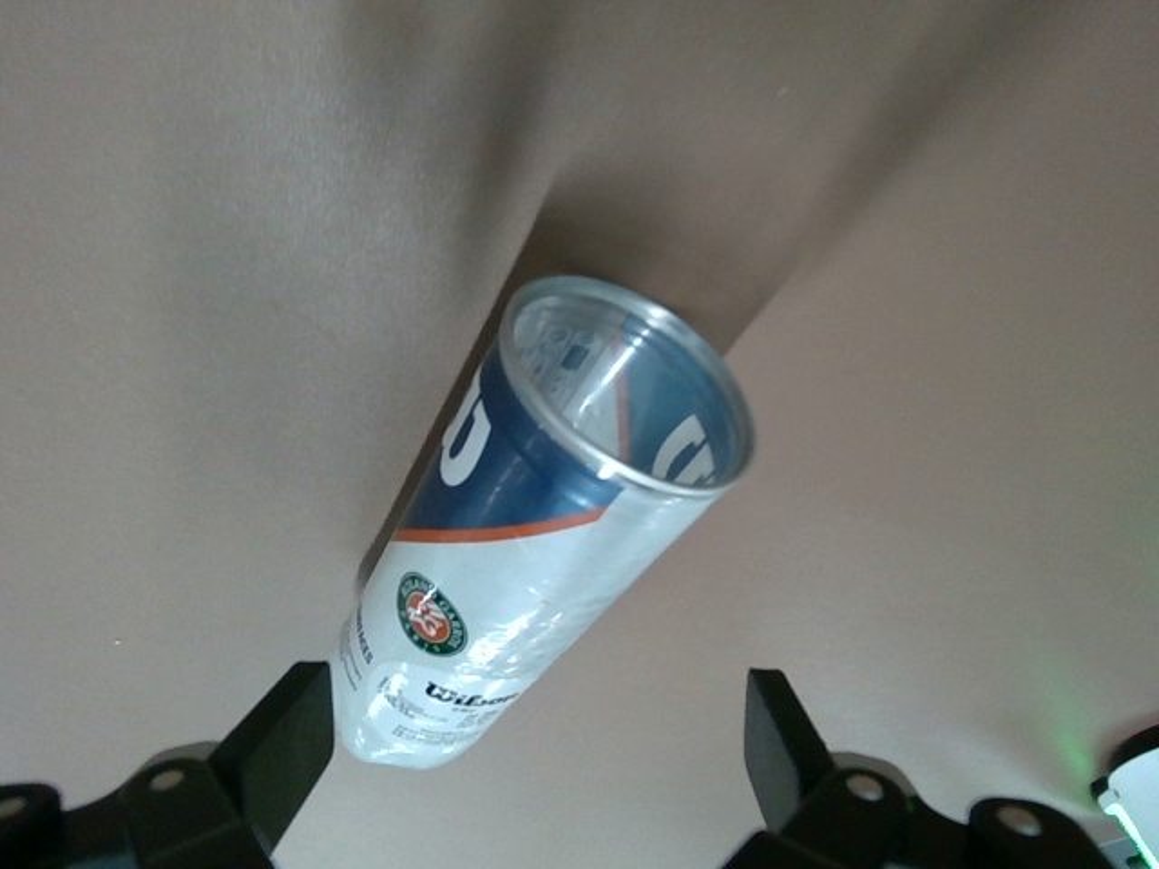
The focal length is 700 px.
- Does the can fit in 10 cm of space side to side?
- Yes
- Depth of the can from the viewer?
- ~18.5 cm
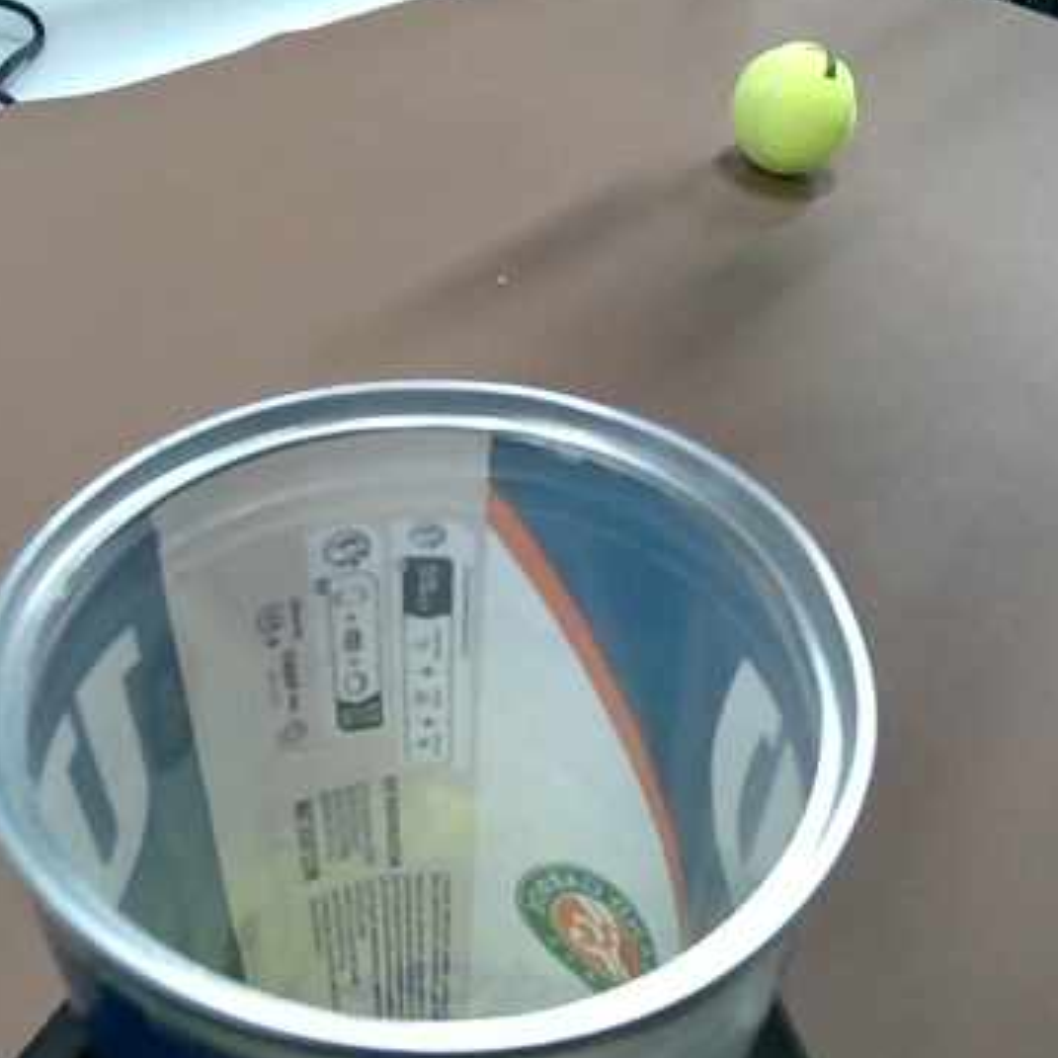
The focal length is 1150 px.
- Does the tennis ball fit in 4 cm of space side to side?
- No
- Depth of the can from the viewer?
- ~15.1 cm
